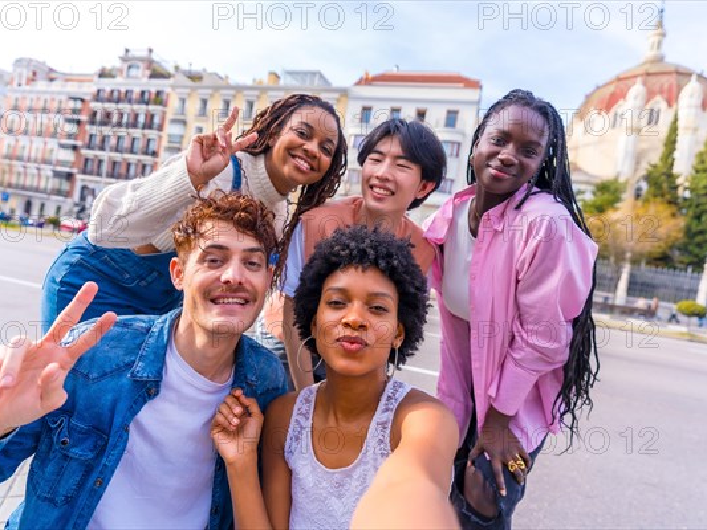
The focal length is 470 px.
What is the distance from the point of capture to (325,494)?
156 centimetres

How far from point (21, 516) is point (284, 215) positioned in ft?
5.06

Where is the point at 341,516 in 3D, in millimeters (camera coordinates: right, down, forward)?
(-40, 827, 1543)

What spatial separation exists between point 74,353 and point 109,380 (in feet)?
0.91

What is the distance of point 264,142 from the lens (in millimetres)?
2190

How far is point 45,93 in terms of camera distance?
4453 centimetres

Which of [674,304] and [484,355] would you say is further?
[674,304]

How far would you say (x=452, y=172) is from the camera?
97.2ft

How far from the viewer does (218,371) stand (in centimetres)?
173

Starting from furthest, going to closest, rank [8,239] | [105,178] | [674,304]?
[105,178], [674,304], [8,239]

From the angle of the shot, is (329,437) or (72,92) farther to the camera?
(72,92)

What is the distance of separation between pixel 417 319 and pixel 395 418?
0.39 m

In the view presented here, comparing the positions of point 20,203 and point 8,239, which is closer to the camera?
point 8,239

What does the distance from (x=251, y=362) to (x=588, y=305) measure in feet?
4.48

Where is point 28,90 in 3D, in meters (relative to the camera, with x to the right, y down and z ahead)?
(-31.36, -16.83, 44.49)

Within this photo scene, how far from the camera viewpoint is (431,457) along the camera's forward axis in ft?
4.41

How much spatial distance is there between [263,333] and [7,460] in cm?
130

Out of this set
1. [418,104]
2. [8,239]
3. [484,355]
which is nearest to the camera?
[484,355]

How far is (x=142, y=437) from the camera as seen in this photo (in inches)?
65.0

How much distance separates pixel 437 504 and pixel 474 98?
32.1 metres

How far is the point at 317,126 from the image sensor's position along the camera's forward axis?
2.16 metres

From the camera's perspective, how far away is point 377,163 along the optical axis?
222cm

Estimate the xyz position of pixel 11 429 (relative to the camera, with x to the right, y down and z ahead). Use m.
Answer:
(-0.98, 0.47, 1.32)
